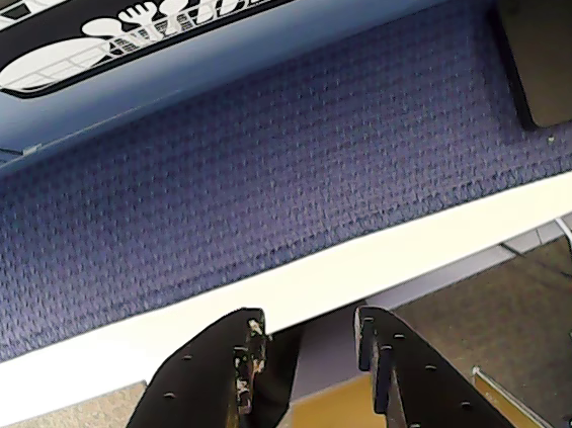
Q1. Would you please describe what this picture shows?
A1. A dark two-fingered gripper is over the edge of a white surface with a blue woven-looking mat, with a blue object bearing white utensil pictures at the top left and a dark flat object at the top right.

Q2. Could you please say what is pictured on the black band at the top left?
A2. White kitchen utensil shapes

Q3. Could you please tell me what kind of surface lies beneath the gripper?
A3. It is a white-edged surface covered with a blue textured mat.

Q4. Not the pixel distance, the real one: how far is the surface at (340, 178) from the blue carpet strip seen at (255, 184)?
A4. 39 mm

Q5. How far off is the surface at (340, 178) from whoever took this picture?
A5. 306 mm

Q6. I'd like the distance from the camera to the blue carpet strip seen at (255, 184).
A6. 309 mm

